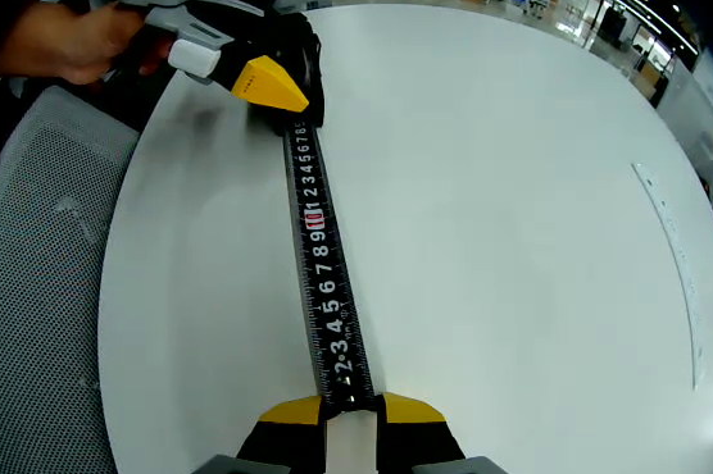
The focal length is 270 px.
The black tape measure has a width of 2.2 cm.
